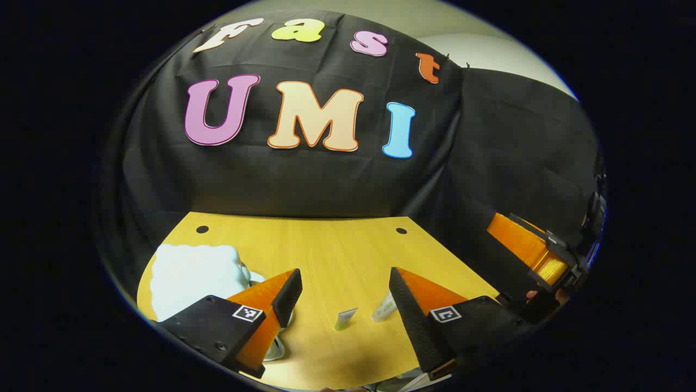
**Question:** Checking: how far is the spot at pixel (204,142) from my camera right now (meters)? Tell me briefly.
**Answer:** Depth: 0.518 m.

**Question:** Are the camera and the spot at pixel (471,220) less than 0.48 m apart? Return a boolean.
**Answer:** false

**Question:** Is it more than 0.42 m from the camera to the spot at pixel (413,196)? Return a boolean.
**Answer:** true

